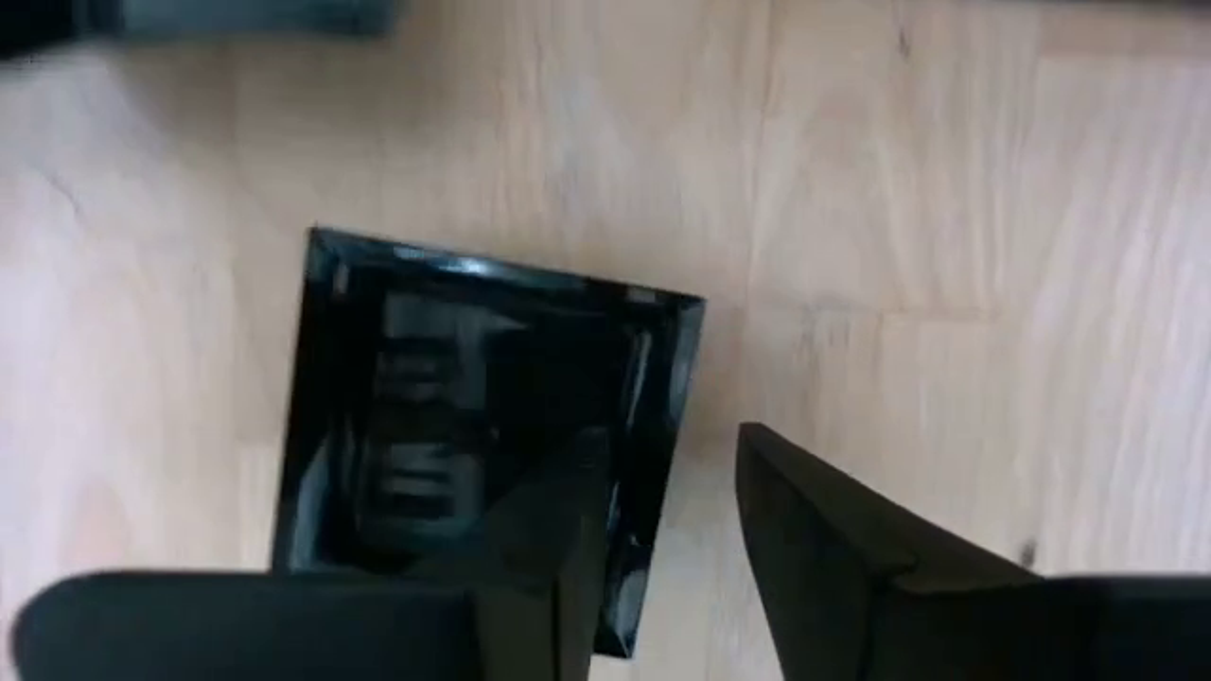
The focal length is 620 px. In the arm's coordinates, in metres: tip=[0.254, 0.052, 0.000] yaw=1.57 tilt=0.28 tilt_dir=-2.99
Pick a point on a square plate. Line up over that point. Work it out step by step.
Square plate: at (481, 445)
Where the gripper would land: (667, 446)
Offset right in the image ≈ -0.034 m
Offset up in the image ≈ -0.001 m
Image right, in the arm's axes = (cos(yaw), sin(yaw)) = (cos(1.57), sin(1.57)) = (0.001, 1.000)
Image up, in the arm's axes = (-sin(yaw), cos(yaw)) = (-1.000, 0.001)
Move = offset right × image right + offset up × image up = -0.034 × (0.001, 1.000) + (-0.001) × (-1.000, 0.001) = (0.001, -0.034) m
Target = tip + move = (0.254, 0.052) + (0.001, -0.034) = (0.255, 0.018) m
Distance to move = √(0.001² + (-0.034)²) = 0.034 m
Lined up to begin with (within 0.02 m)? 0.034 ≥ 0.02, so no
